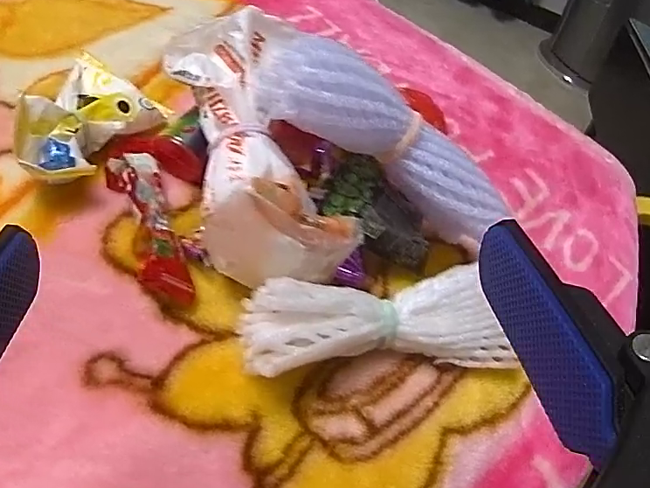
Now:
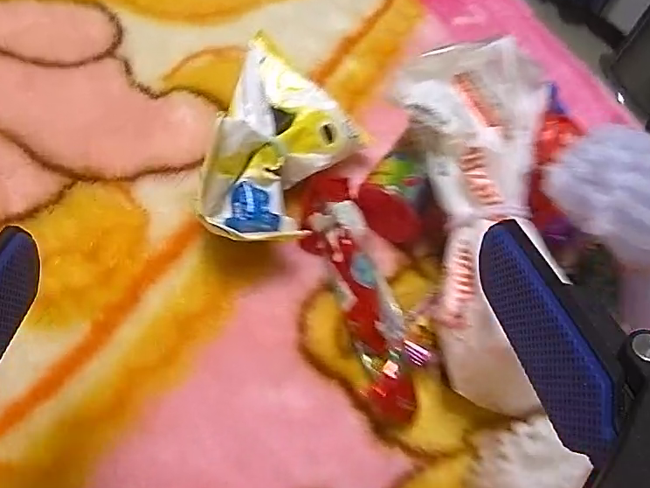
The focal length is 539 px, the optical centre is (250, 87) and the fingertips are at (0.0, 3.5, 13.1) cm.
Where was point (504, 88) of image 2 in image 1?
[240, 45]
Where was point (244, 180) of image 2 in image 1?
[49, 137]
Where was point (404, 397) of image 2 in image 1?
[182, 280]
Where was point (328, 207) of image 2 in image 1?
[124, 156]
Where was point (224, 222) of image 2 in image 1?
[37, 165]
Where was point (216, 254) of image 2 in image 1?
[45, 196]
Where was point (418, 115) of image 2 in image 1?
[181, 79]
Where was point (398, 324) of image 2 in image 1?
[172, 225]
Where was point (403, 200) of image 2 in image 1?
[183, 145]
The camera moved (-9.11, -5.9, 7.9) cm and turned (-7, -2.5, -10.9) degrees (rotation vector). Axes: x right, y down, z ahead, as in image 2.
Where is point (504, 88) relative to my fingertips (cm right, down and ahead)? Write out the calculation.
Same point in image 1: (240, 45)
Lens distortion: too large to triangulate
Estimated depth: about 21.0 cm
Right of the camera: about 10.7 cm
Down from the camera: about 0.1 cm
From the fingertips = (right, down, depth) - fingertips = (10.7, 0.1, 21.0) - (0.0, 3.5, 13.1) = (10.7, -3.4, 7.9) cm
Between the fingers? no
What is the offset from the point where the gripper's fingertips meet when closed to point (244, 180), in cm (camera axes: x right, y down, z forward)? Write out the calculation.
Same point in image 1: (49, 137)
Lens distortion: too large to triangulate
Estimated depth: about 19.3 cm
Right of the camera = (x - centre x) * depth / focal length = (244 - 250) * 19.3 / 539 = -0.2 cm
Down from the camera = (y - centre y) * depth / focal length = (180 - 87) * 19.3 / 539 = 3.3 cm
From the fingertips = (right, down, depth) - fingertips = (-0.2, 3.3, 19.3) - (0.0, 3.5, 13.1) = (-0.2, -0.2, 6.2) cm
Between the fingers? no
